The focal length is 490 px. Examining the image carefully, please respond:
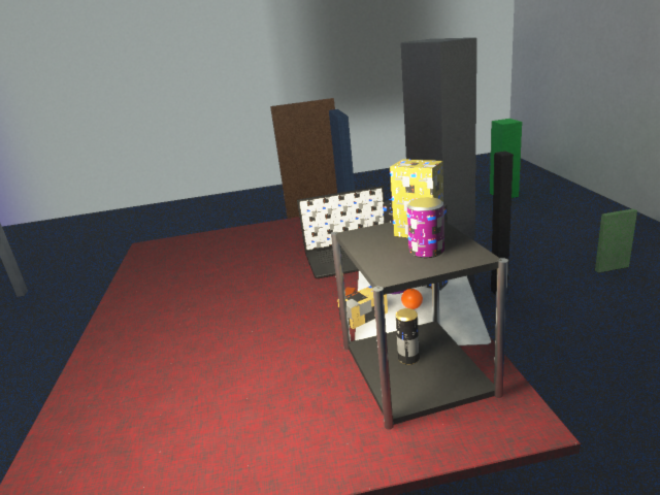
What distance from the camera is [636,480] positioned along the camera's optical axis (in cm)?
177.7

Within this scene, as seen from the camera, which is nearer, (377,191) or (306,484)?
(306,484)

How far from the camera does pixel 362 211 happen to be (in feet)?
6.284

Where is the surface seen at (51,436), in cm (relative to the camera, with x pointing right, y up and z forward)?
(-64.7, -43.9, 113.4)

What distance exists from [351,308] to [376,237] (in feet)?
1.024

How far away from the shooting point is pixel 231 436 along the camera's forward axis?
1.072 m

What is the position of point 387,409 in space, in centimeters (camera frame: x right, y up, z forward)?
(11.9, -33.8, 101.8)

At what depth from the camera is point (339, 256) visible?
1209 millimetres

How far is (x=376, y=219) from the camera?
1933 mm

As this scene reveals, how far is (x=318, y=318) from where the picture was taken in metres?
1.483

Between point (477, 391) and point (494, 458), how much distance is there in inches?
6.78

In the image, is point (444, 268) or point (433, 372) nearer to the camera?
point (444, 268)

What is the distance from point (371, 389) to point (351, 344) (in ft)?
0.612

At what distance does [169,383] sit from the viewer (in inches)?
50.01

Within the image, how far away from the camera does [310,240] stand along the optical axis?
190.6cm

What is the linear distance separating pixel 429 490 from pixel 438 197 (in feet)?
4.190

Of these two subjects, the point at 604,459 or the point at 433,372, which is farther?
the point at 604,459
